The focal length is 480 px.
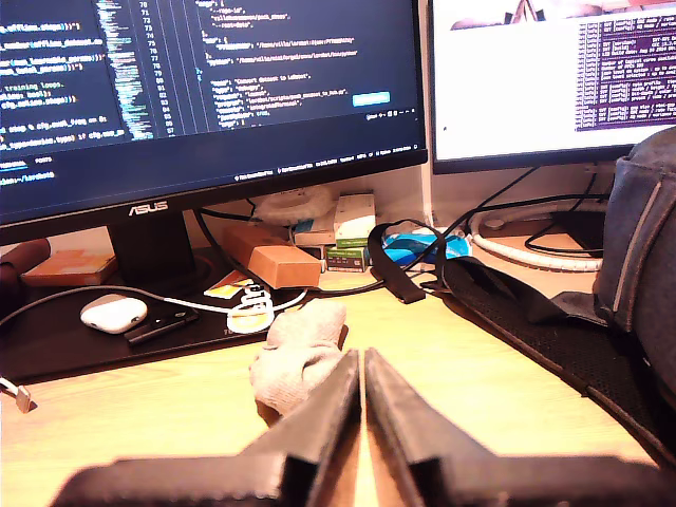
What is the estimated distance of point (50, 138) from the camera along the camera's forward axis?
15.34 inches

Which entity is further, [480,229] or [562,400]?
[480,229]

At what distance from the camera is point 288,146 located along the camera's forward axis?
1.590 ft

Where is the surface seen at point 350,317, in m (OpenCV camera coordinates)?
(0.005, 0.060, 0.489)

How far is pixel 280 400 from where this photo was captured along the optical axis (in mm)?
333

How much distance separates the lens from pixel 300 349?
36.5 cm

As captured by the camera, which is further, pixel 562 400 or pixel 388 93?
pixel 388 93

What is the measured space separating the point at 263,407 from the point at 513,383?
19.5 centimetres

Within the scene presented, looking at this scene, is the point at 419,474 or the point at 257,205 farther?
the point at 257,205

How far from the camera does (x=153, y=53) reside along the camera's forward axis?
1.345 ft

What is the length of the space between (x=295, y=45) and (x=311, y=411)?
0.440 m

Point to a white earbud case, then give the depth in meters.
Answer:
(113, 313), 0.474 meters

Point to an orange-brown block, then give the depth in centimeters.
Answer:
(276, 260), 48.7 centimeters

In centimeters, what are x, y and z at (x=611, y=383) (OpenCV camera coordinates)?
(19.1, 8.9, 34.5)

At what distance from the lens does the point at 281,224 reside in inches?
23.59

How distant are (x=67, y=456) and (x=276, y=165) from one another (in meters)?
0.303

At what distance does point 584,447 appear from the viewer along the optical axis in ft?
1.019

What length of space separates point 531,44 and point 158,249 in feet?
1.540

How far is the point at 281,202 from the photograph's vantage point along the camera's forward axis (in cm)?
59.4
